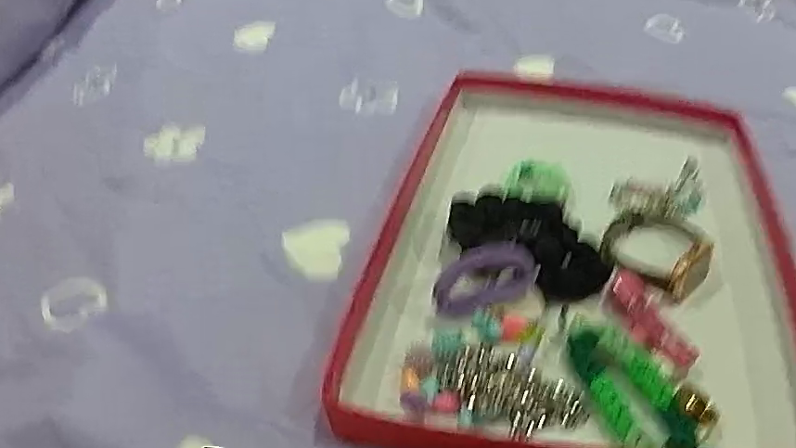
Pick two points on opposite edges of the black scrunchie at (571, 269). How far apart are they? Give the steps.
Real size: about 9.1 cm
Edge pixels: (459, 197), (606, 282)
Apparent size = sqrt((606 - 459)^2 + (282 - 197)^2) = 170 px
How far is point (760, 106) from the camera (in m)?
0.419
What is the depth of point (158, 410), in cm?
21.0
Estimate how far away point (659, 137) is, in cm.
39.2
